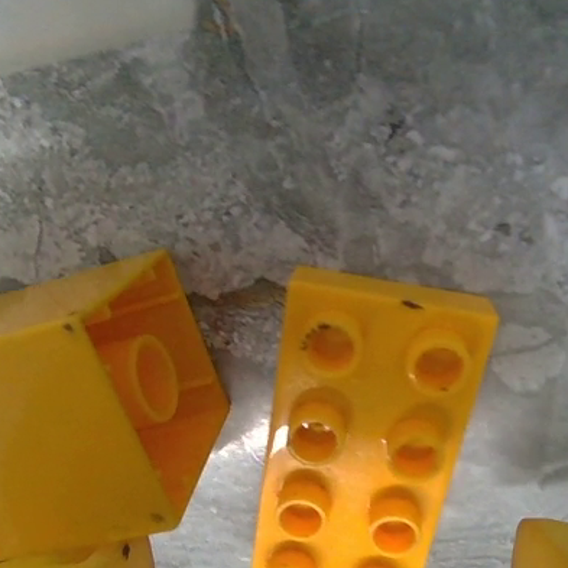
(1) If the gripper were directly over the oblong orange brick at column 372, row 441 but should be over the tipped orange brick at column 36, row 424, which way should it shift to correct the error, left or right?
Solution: left
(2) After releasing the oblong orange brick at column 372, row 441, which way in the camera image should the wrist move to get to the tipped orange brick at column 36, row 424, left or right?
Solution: left
